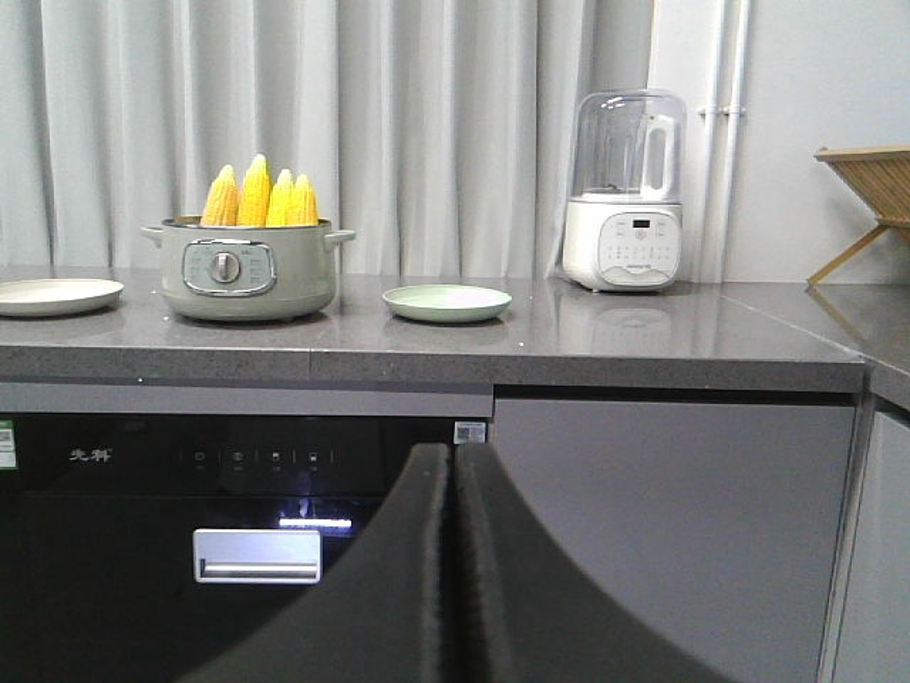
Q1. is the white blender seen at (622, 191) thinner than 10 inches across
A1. yep

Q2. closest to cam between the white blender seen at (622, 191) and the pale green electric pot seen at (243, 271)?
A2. It looks like the pale green electric pot is nearer.

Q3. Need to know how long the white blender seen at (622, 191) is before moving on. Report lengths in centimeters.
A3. About 36.1 centimeters, I think.

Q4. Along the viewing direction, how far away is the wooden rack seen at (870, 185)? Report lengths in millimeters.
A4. That's 1325 millimeters.

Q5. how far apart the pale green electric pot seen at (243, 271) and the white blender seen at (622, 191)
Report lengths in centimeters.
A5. Looks like 73.9 centimeters.

